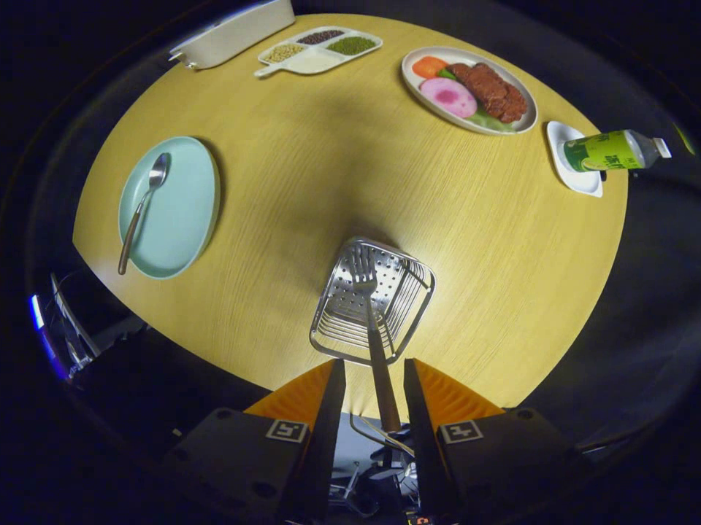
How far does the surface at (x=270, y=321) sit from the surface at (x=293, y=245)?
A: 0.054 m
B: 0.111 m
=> B: 0.111 m
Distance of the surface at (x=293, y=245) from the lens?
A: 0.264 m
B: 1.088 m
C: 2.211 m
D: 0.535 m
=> A: 0.264 m
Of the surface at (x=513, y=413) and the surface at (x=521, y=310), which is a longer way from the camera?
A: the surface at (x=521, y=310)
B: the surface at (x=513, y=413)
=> A: the surface at (x=521, y=310)
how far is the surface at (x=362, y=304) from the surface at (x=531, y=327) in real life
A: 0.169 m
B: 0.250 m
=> B: 0.250 m
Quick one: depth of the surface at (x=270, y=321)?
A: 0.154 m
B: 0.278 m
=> B: 0.278 m
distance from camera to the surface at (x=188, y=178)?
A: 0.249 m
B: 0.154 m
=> A: 0.249 m
